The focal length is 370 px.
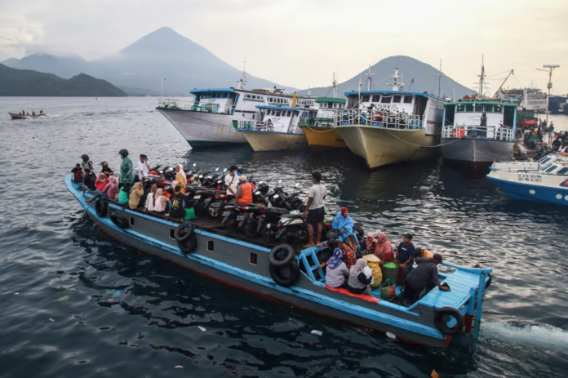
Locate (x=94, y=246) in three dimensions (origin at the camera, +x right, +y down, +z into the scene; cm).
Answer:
(-720, 220, 1423)

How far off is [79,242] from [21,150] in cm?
2851

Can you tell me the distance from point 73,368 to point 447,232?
14.6 m

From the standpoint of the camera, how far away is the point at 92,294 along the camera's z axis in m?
10.9

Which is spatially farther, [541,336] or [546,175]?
[546,175]

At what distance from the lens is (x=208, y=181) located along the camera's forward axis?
15.7m

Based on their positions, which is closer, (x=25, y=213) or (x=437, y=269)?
(x=437, y=269)

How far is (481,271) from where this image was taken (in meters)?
8.51

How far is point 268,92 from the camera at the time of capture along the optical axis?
45.4 m

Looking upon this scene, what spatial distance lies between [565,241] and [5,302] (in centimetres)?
2007

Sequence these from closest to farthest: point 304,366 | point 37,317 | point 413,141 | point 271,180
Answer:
point 304,366 < point 37,317 < point 271,180 < point 413,141

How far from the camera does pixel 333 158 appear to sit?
3747cm

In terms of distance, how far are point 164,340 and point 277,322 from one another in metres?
2.75

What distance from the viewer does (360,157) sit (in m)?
37.4

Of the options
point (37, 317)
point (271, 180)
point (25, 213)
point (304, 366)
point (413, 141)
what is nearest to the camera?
point (304, 366)

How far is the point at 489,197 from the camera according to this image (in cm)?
2280

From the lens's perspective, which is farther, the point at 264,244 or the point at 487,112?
the point at 487,112

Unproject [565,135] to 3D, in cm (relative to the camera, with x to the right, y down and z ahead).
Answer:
(3002, -566, 4003)

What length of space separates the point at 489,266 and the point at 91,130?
57426mm

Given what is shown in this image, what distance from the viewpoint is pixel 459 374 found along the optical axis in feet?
25.1

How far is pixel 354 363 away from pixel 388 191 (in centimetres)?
1724

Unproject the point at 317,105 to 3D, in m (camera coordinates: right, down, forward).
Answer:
(4.18, -10.52, 47.38)

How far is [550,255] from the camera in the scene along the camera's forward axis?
14.0 m
